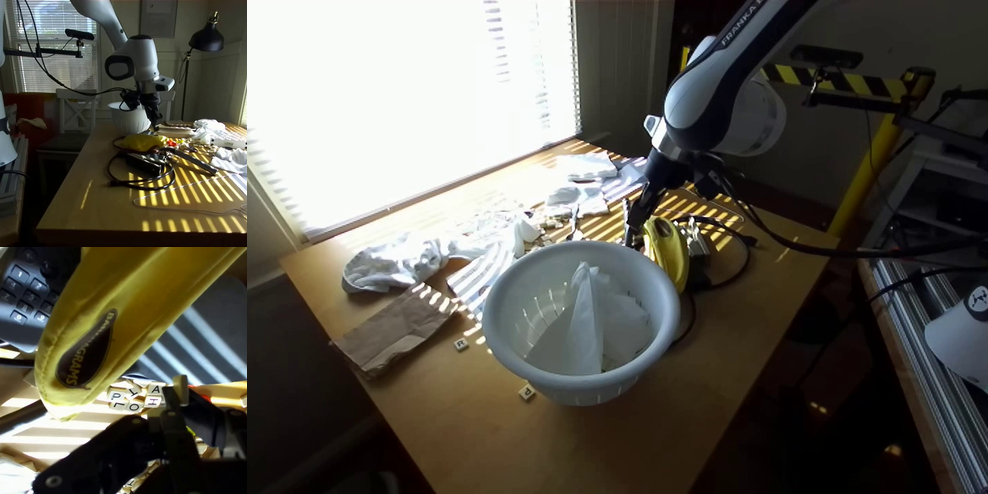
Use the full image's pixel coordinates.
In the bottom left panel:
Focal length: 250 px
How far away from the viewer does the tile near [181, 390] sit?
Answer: 15.1 centimeters
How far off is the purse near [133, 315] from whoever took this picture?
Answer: 14.8 centimeters
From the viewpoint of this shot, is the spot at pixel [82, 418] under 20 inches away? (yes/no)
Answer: yes
